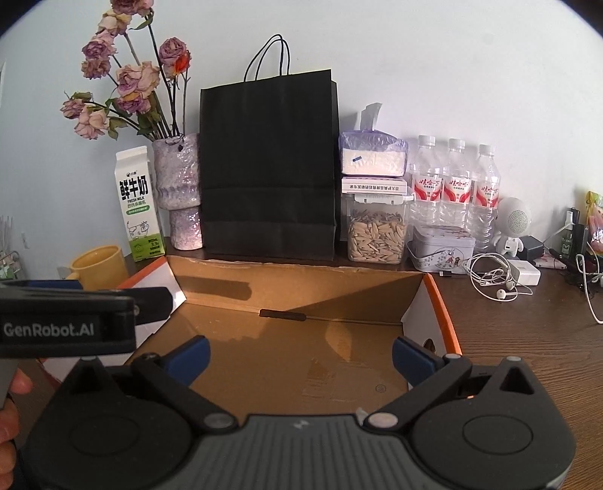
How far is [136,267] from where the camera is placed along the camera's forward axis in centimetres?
49.4

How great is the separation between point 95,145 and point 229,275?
0.727 meters

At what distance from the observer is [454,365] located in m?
0.080

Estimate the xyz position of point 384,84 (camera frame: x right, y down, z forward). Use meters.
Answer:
(0.157, -0.360, 0.433)

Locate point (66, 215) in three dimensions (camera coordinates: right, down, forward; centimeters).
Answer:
(-89.9, -21.7, 76.6)

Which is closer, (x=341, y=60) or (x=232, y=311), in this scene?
(x=232, y=311)

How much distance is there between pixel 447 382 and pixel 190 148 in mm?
546

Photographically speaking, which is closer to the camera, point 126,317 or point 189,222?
point 126,317

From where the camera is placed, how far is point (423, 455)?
4.2 cm

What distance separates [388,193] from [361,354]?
23.7cm

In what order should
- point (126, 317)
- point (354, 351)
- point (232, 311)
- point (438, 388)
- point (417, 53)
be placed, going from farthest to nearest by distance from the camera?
1. point (417, 53)
2. point (232, 311)
3. point (354, 351)
4. point (126, 317)
5. point (438, 388)

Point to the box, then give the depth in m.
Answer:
[301, 290], 0.321 m

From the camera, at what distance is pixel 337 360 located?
268 millimetres

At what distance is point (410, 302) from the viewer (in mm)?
296

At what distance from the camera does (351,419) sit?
5.6 cm

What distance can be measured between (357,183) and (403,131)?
0.200m

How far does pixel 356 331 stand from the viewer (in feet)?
1.008

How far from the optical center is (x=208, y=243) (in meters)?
0.537
